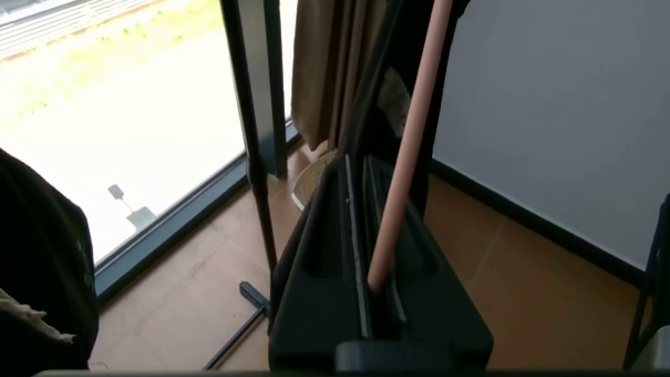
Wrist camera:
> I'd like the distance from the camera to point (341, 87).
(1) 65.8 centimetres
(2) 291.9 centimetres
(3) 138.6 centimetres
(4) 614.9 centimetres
3
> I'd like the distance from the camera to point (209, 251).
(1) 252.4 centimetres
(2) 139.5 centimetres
2
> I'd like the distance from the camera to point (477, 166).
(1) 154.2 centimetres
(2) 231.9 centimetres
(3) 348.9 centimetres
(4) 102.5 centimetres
1
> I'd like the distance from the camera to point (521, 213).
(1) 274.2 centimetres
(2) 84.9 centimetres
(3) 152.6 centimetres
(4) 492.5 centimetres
3
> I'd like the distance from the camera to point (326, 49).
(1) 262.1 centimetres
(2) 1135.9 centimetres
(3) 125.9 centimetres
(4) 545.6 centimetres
3
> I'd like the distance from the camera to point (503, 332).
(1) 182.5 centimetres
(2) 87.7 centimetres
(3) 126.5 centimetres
3
